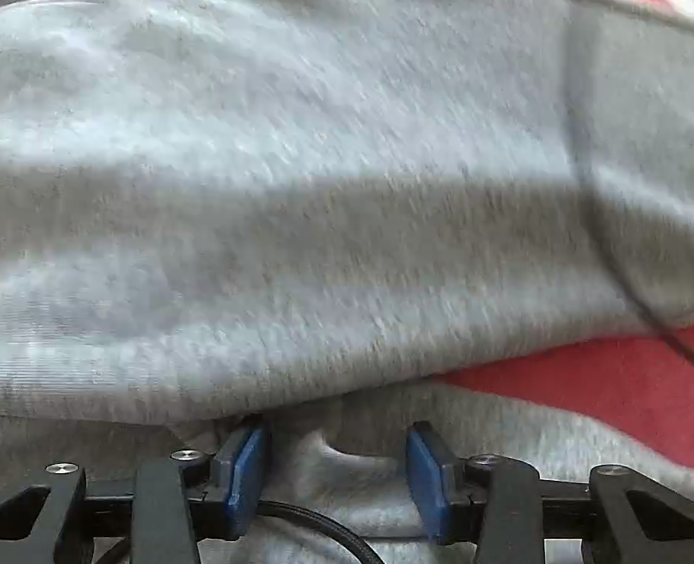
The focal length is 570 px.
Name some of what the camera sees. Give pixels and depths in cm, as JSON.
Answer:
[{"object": "grey sweatpants", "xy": [298, 165], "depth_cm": 16.2}]

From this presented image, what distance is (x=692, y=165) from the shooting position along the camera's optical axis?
0.216 m

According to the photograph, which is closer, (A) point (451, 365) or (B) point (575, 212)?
(A) point (451, 365)

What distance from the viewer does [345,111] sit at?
18.2cm

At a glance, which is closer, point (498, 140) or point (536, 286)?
point (536, 286)

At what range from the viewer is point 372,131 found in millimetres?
178

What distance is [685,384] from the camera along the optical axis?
17.8 centimetres

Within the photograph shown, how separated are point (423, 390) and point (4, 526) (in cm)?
11.1

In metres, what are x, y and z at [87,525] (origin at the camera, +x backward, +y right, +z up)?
(-0.084, -0.045, -0.042)

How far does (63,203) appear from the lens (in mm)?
144

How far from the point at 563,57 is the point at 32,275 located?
22.9 cm

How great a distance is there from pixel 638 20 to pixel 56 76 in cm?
28.9

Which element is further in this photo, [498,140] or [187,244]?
[498,140]

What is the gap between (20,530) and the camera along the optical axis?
78 millimetres

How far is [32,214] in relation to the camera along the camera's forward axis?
142 mm

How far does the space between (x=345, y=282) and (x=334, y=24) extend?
118mm

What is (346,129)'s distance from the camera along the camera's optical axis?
6.93 inches

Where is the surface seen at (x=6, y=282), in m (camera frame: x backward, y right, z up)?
(-0.135, -0.092, 0.001)
